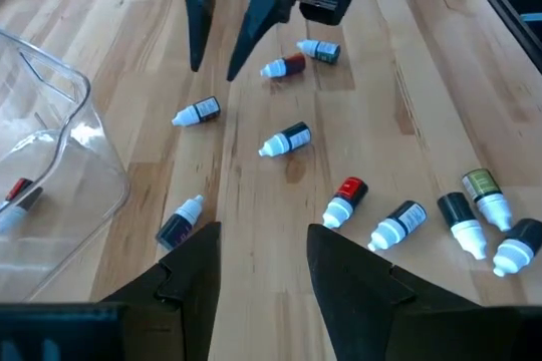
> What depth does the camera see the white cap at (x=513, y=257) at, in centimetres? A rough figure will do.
21 centimeters from the camera.
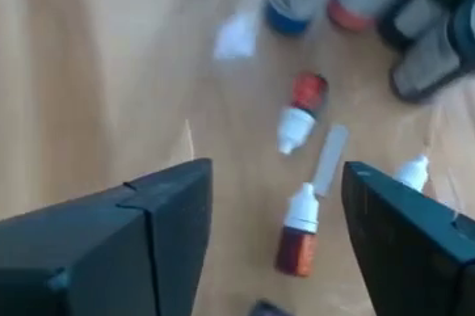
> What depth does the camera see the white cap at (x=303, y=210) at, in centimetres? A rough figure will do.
23 centimeters from the camera.
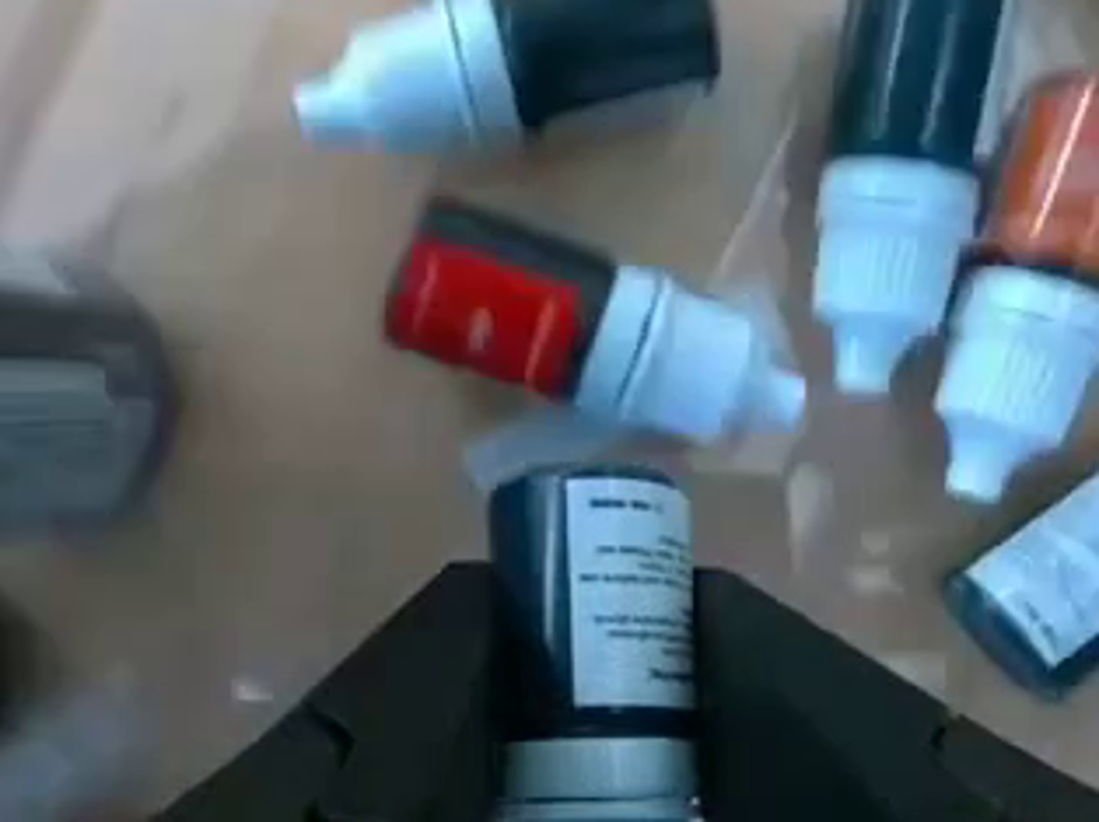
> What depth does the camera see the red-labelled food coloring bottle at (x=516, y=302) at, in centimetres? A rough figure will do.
12 centimeters from the camera.
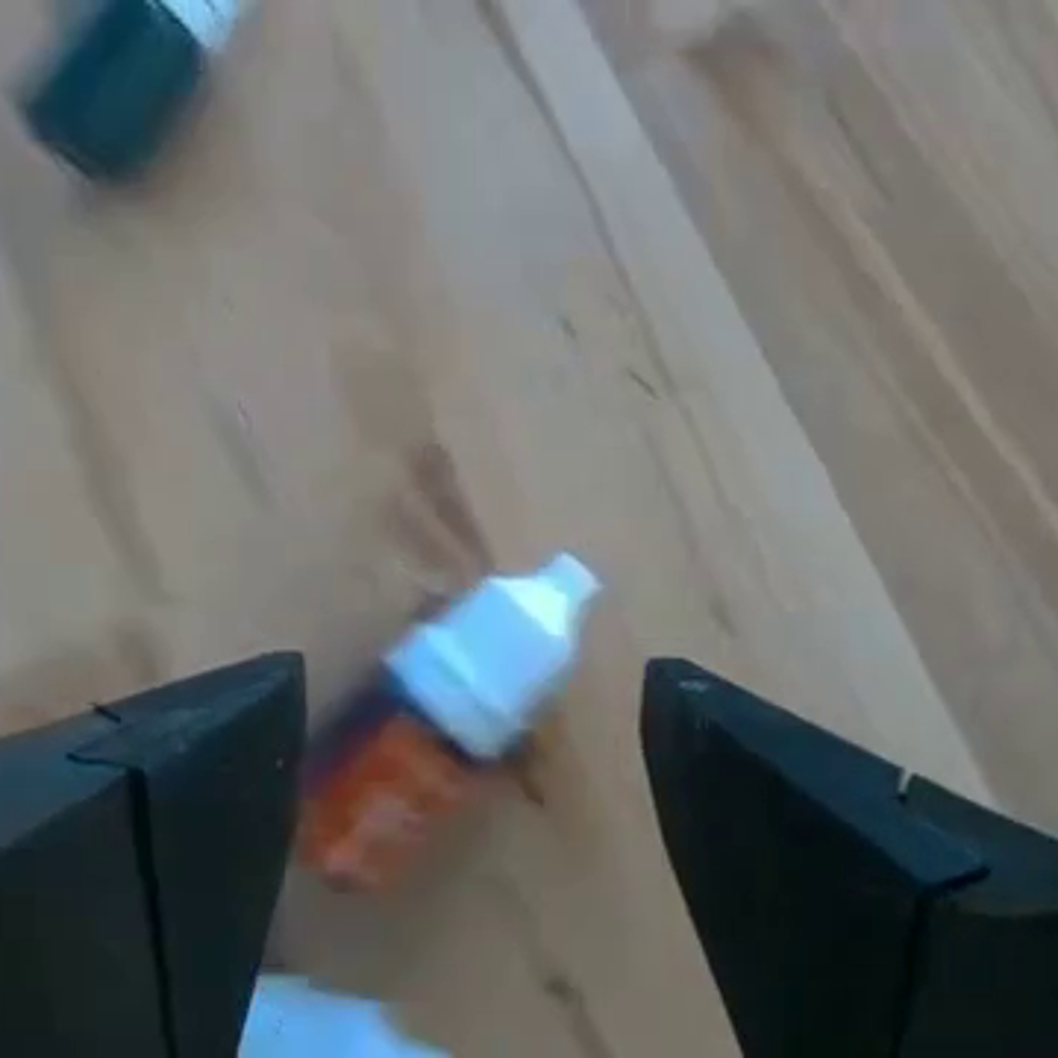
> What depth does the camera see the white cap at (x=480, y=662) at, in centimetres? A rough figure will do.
11 centimeters from the camera.
